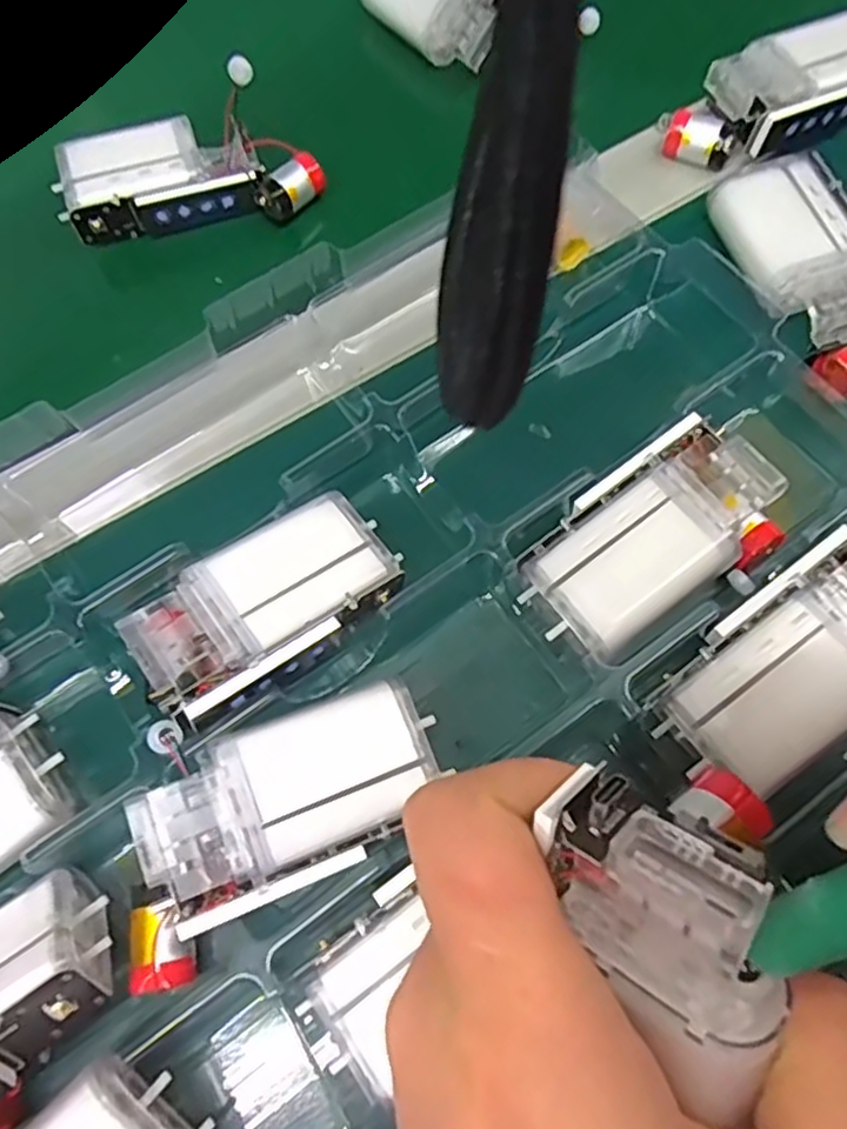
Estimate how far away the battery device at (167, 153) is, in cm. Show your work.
Edge pixels: (85, 245), (287, 142)
Physical size ≈ 9.5 cm
Size in the image = √((287 − 85)² + (245 − 142)²) = 227 px
Focal length ≈ 750 px
Depth = focal length × physical size / size in the image = 750 × 9.5 / 227 = 31.4 cm
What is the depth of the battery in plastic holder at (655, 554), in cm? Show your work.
Edge pixels: (562, 629), (768, 460)
Physical size ≈ 8.3 cm
Size in the image = √((768 − 562)² + (629 − 460)²) = 266 px
Depth = focal length × physical size / size in the image = 750 × 8.3 / 266 = 23.4 cm
